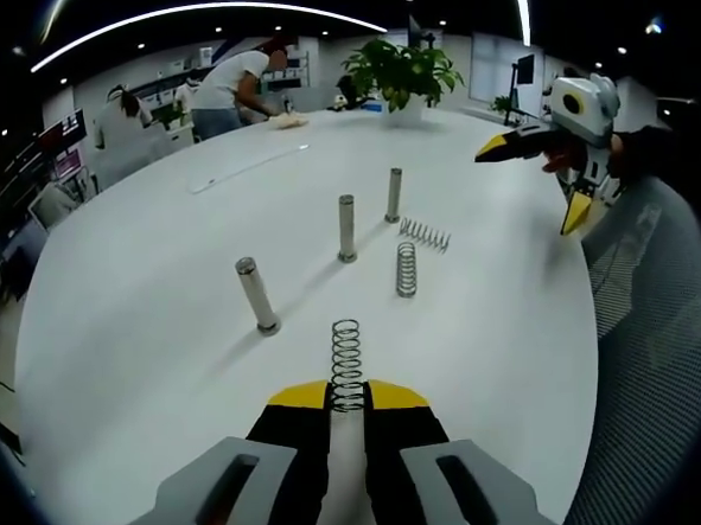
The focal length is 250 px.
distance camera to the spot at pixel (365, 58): 24.0 inches.
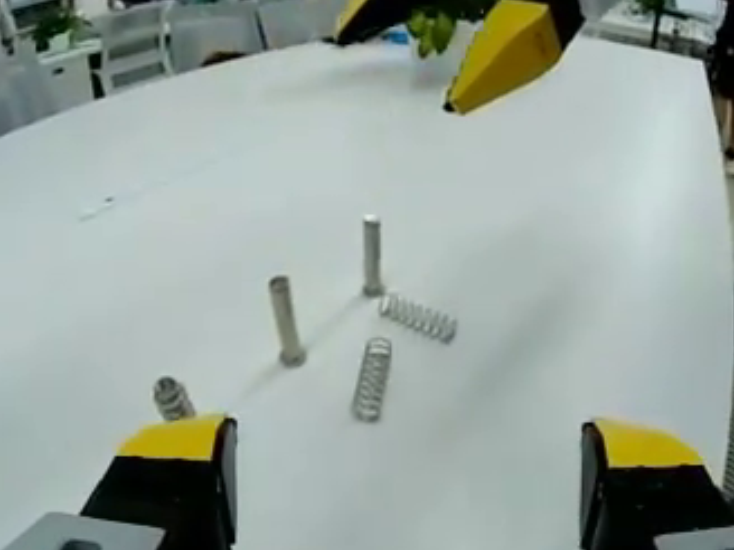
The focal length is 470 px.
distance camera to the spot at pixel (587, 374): 10.0 inches.
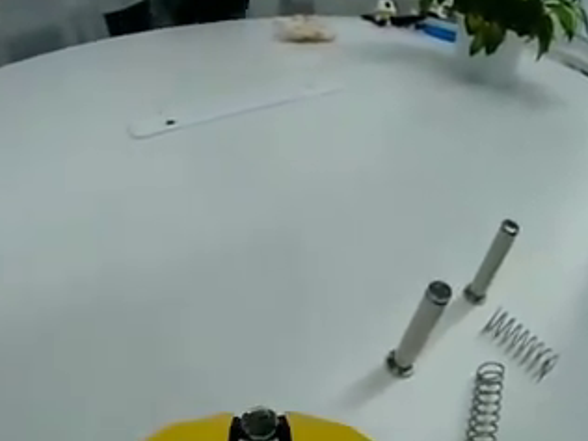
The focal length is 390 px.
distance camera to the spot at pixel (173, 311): 8.2 inches.
